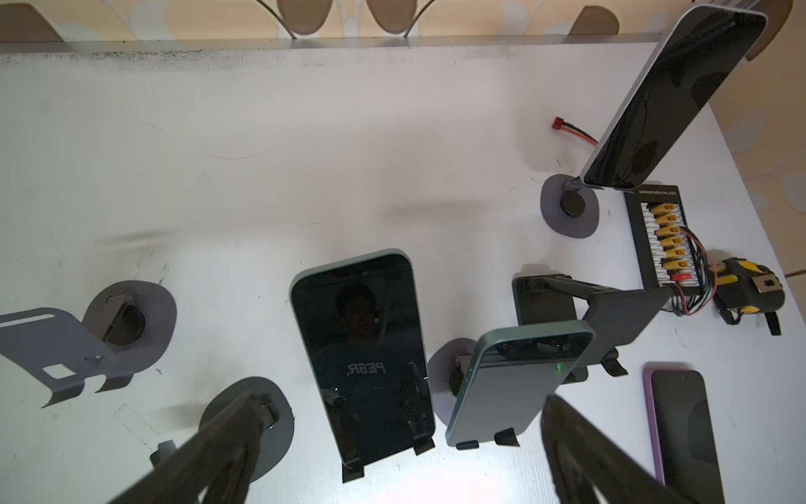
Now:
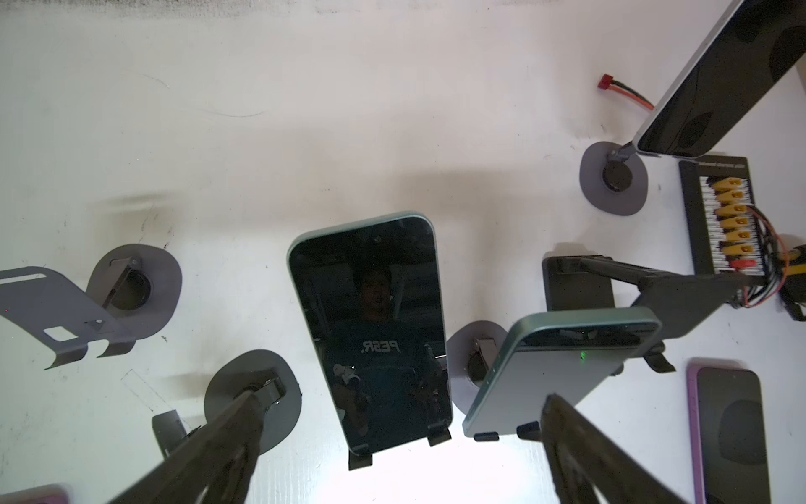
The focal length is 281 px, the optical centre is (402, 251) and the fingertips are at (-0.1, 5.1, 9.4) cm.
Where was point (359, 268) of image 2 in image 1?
[345, 296]
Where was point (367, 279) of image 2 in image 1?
[353, 305]
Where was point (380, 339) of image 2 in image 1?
[366, 361]
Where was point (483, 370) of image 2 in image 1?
[460, 383]
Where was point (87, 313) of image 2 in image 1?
[89, 349]
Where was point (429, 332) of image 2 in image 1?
[411, 351]
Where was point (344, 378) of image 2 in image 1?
[329, 400]
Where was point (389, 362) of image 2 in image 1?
[376, 383]
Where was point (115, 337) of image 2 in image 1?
[113, 372]
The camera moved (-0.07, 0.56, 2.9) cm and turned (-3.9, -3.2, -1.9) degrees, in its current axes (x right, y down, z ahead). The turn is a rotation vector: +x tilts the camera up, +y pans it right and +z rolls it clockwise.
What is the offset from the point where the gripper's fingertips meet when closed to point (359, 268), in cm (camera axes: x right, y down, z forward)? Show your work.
Same point in image 1: (345, 296)
Lens distortion: small
With the camera's turn undone = (345, 296) rotated by (3.9, 3.2, 1.9) degrees = (360, 275)
Disparity in y = 275 - 268 = 7 px, too small to triangulate
Depth by eye ≈ 13.5 cm
Right of the camera = (x - centre x) × depth / focal length = (359 - 402) × 13.5 / 281 = -2.1 cm
Down from the camera = (y - centre y) × depth / focal length = (268 - 251) × 13.5 / 281 = 0.8 cm
From the fingertips = (right, down, depth) - fingertips = (-2.1, 0.8, 13.5) - (-0.1, 5.1, 9.4) = (-2.0, -4.3, 4.1) cm
Between the fingers? no
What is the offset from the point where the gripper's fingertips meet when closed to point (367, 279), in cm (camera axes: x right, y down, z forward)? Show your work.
Same point in image 1: (353, 305)
Lens distortion: small
With the camera's turn undone = (353, 305) rotated by (3.9, 3.2, 1.9) degrees = (368, 284)
Disparity in y = 284 - 279 = 5 px, too small to triangulate
Depth by eye ≈ 13.9 cm
Right of the camera = (x - centre x) × depth / focal length = (367 - 402) × 13.9 / 281 = -1.7 cm
Down from the camera = (y - centre y) × depth / focal length = (279 - 251) × 13.9 / 281 = 1.4 cm
From the fingertips = (right, down, depth) - fingertips = (-1.7, 1.4, 13.9) - (-0.1, 5.1, 9.4) = (-1.6, -3.7, 4.5) cm
Between the fingers? no
